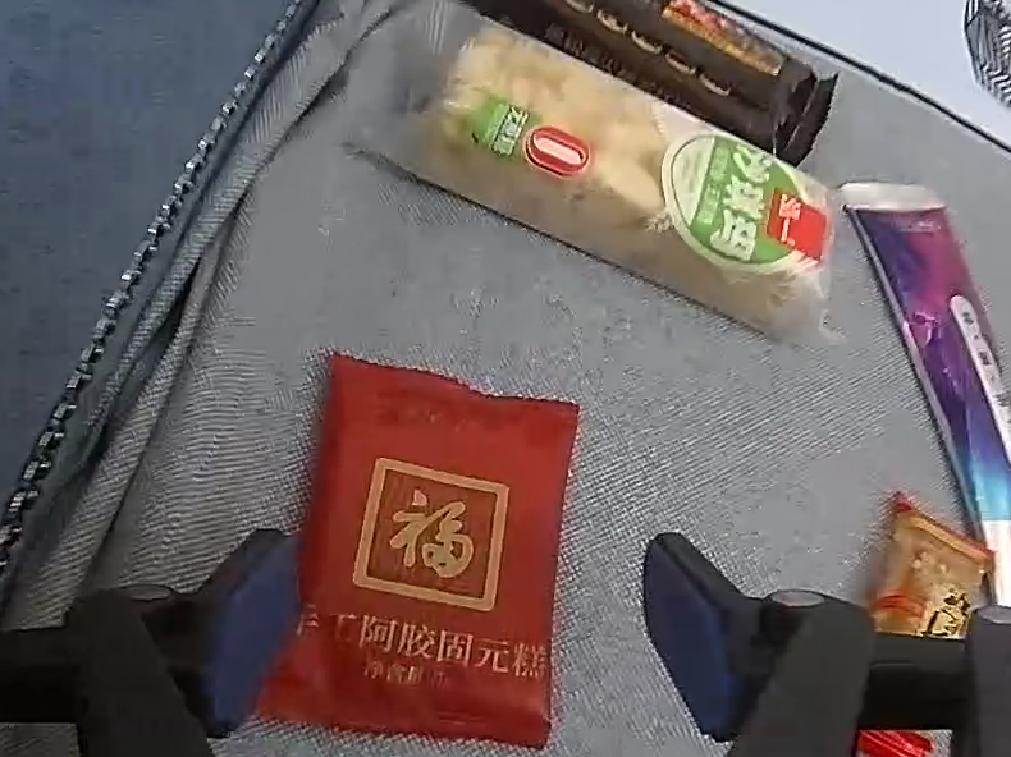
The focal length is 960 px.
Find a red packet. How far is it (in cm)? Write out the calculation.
Location: (439, 481)
Edge pixels: (302, 536), (554, 583)
Size in the image = sqrt((554 - 302)^2 + (583 - 536)^2) = 256 px
True size: about 5.2 cm
Distance from the camera = focal length * true size / size in the image = 960 * 5.2 / 256 = 19.5 cm
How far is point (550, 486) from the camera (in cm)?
20.3
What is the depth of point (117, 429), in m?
0.188
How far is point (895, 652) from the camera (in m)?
0.088
